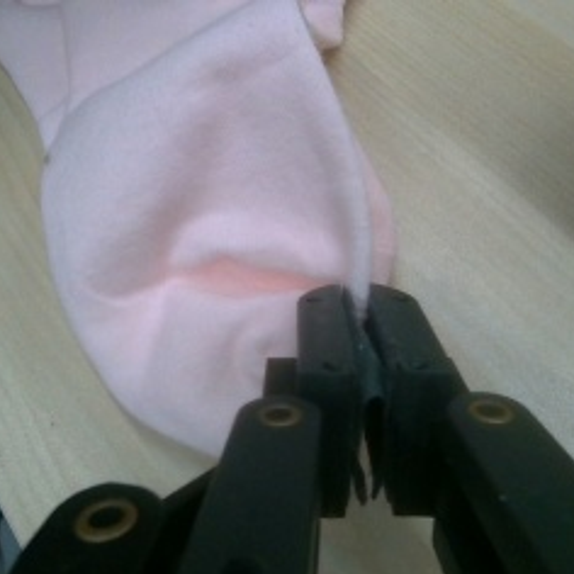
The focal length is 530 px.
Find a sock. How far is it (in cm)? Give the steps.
Pixel: (203, 207)
Edges: (47, 243), (358, 144)
Size in pixels = sqrt((358 - 47)^2 + (243 - 144)^2) = 326 px
Real size ≈ 7.6 cm
Depth = focal length * real size / size in pixels = 530 * 7.6 / 326 = 12.4 cm
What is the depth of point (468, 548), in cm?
6.2
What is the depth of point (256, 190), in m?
0.119
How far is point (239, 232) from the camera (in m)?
0.119
